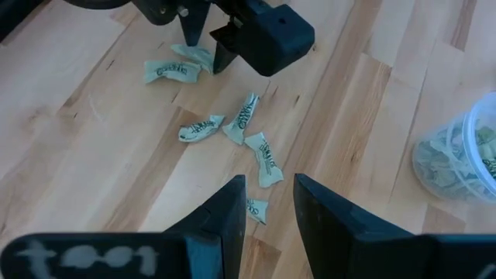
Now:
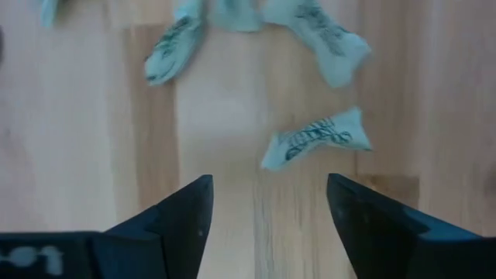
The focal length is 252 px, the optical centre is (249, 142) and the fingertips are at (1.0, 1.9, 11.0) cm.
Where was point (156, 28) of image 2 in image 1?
[194, 116]
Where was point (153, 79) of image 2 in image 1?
[183, 138]
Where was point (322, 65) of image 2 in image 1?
[260, 174]
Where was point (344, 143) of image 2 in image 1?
[254, 214]
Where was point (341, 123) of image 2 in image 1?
[257, 204]
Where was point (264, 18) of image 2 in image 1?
[245, 141]
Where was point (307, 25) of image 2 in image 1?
[262, 154]
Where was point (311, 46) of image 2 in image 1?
[259, 164]
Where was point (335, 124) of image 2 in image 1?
[254, 203]
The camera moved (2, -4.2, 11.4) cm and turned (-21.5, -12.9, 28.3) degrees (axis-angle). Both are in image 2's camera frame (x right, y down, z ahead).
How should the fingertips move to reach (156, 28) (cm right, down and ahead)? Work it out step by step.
In image 1: (194, 116)
Lens distortion: small
With the camera's turn undone = (194, 116) rotated by (21.5, 12.9, -28.3) degrees = (217, 36)
Disparity in x = 217 − 156 = 61 px
Pixels from centre = 217 − 249 = -32 px
Depth = (focal length × move right − pixels from centre × move ahead) ÷ disparity = (252 × 2 − (-32) × 11.4) ÷ 61 = (504 − (-364.8)) ÷ 61 = 868.8 ÷ 61 = 14.2 cm
Right of the camera = (x − centre x) × depth ÷ focal length = (156 − 249) × 14.2 ÷ 252 = -5.2 cm
Down from the camera = (y − centre y) × depth ÷ focal length = (28 − 142) × 14.2 ÷ 252 = -6.4 cm
Offset = (right, down, depth) − fingertips = (-5.2, -6.4, 14.2) − (1.0, 1.9, 11.0) = (-6.2, -8.3, 3.2) cm
Between the fingers? no
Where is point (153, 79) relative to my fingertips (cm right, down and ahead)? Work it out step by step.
In image 1: (183, 138)
Lens distortion: small
With the camera's turn undone = (183, 138) rotated by (21.5, 12.9, -28.3) degrees = (220, 64)
Disparity in x = 220 − 153 = 67 px
Pixels from centre = 220 − 249 = -29 px
Depth = (focal length × move right − pixels from centre × move ahead) ÷ disparity = (252 × 2 − (-29) × 11.4) ÷ 67 = (504 − (-330.6)) ÷ 67 = 834.6 ÷ 67 = 12.5 cm
Right of the camera = (x − centre x) × depth ÷ focal length = (153 − 249) × 12.5 ÷ 252 = -4.8 cm
Down from the camera = (y − centre y) × depth ÷ focal length = (79 − 142) × 12.5 ÷ 252 = -3.1 cm
Offset = (right, down, depth) − fingertips = (-4.8, -3.1, 12.5) − (1.0, 1.9, 11.0) = (-5.8, -5.0, 1.5) cm
Between the fingers? no
